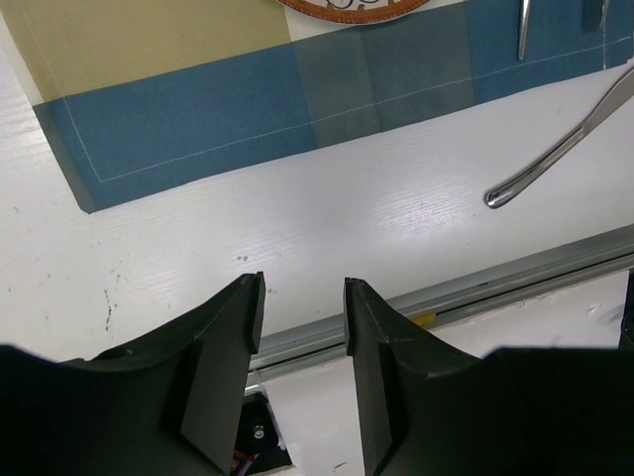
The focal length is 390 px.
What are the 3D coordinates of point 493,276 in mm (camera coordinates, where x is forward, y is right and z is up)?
(395, 180, -35)

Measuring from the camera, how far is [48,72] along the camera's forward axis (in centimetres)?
26.2

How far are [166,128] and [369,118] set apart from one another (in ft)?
0.512

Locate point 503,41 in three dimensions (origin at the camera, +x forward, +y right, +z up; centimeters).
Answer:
(31.1, 15.1, 16.2)

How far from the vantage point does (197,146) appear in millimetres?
297

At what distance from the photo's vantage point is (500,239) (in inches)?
14.98

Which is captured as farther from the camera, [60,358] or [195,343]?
[60,358]

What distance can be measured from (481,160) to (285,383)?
281 mm

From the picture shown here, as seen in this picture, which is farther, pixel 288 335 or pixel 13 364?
pixel 288 335

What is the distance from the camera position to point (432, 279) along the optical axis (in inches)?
15.03

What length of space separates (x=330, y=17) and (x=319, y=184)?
12.4 cm

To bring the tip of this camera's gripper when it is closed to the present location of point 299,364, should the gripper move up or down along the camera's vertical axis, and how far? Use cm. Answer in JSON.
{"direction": "down", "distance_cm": 10.5}

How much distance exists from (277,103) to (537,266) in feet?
1.012

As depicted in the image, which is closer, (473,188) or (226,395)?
(226,395)

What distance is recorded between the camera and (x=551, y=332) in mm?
426

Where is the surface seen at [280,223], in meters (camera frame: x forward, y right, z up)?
(0.332, -0.031, 0.015)

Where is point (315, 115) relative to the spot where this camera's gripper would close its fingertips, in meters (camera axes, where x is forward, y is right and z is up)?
(0.155, 0.005, 0.115)

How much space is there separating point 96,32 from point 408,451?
1.015 ft

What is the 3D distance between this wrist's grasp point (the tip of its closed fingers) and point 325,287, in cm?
21.5

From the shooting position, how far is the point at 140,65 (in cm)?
27.1

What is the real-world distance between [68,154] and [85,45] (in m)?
0.076

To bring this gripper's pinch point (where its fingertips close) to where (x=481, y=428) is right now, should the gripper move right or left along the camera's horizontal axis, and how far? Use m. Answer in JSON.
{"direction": "right", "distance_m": 0.022}

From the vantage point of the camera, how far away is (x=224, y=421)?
0.104 m

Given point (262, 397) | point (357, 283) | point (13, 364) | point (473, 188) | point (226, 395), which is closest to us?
point (13, 364)

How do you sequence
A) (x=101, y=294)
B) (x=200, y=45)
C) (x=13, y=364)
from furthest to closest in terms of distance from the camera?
(x=101, y=294), (x=200, y=45), (x=13, y=364)

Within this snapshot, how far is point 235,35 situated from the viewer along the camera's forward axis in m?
0.275

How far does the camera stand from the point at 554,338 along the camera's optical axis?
430 millimetres
